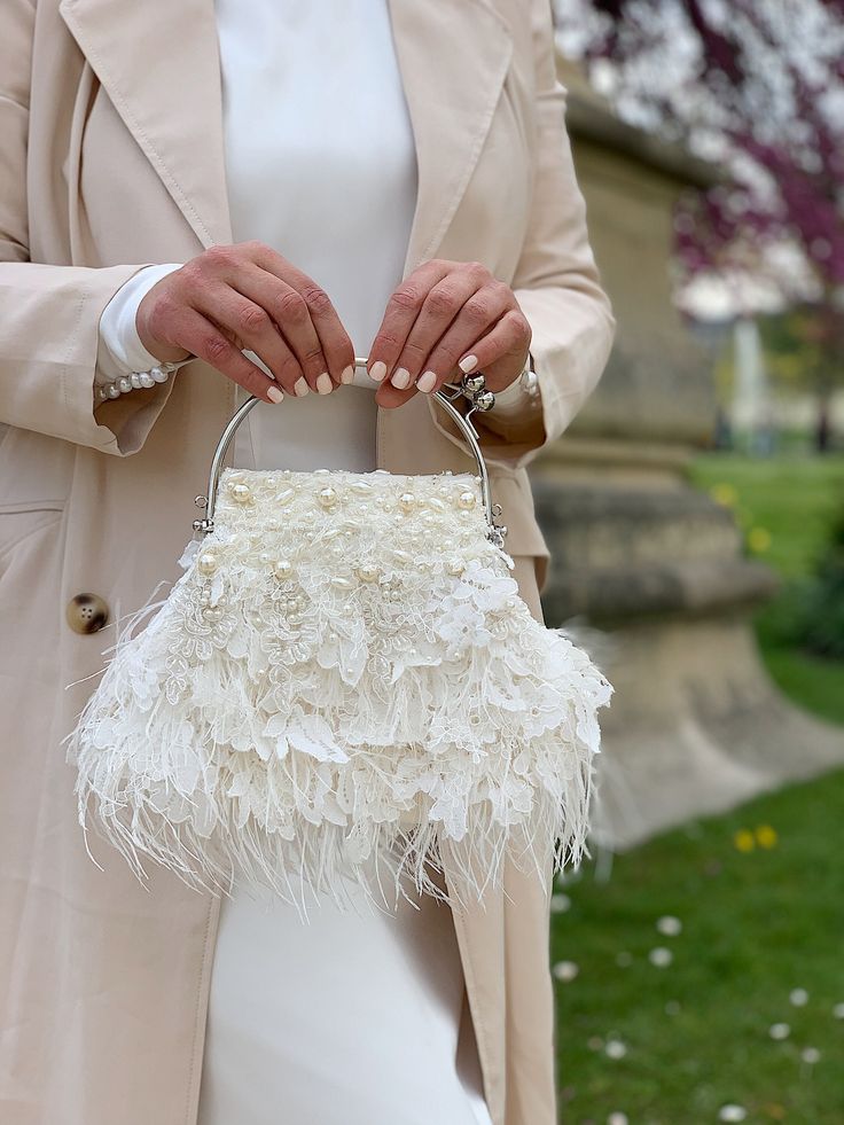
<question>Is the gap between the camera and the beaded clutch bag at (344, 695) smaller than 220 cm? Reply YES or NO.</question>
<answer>YES</answer>
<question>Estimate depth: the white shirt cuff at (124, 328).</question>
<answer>Somewhere near 109.8 cm.</answer>
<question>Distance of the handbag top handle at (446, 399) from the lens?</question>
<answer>Its depth is about 111.4 cm.</answer>
